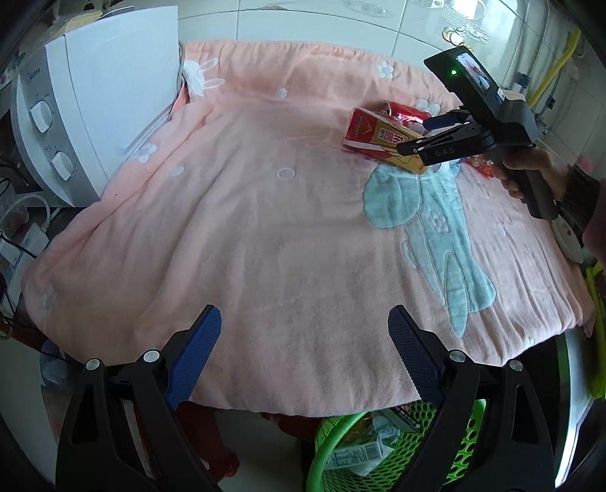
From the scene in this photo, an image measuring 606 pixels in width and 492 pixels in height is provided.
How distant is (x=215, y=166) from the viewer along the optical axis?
0.28m

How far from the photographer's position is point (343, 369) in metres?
0.17

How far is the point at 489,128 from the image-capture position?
0.14m

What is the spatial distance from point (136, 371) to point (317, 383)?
136 mm

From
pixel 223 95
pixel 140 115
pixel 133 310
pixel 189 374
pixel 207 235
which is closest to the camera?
pixel 189 374

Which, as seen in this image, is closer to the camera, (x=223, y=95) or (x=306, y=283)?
(x=306, y=283)

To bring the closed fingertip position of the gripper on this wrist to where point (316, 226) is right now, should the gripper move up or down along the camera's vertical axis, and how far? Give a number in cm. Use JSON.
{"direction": "up", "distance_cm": 5.4}

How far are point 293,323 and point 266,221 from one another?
0.364 feet

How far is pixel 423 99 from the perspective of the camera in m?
0.39

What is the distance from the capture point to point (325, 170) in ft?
1.01

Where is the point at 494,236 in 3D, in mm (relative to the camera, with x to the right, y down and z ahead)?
(316, -14, 295)

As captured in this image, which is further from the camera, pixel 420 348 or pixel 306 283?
pixel 306 283

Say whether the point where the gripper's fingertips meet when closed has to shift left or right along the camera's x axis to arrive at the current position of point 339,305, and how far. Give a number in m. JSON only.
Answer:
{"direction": "right", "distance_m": 0.031}

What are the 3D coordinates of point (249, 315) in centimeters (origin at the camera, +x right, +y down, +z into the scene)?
(-4.6, 5.8, 18.3)

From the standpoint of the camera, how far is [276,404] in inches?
5.53

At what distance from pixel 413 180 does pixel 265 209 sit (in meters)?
0.24

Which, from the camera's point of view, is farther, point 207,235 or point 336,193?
point 336,193

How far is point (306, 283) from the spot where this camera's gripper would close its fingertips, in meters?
0.08

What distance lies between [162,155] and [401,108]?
0.44 m

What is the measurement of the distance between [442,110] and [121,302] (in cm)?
64.8

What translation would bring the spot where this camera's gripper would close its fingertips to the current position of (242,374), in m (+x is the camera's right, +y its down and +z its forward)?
(-0.046, 0.061, 0.019)

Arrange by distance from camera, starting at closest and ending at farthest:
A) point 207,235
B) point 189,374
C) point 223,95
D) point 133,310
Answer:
point 189,374, point 133,310, point 207,235, point 223,95

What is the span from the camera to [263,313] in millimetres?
186

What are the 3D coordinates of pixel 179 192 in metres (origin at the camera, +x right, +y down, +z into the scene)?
(-0.153, -0.064, 0.252)

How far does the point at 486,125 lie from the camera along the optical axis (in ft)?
0.47

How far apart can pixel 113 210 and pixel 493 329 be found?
1.564 feet

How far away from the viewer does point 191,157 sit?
291 millimetres
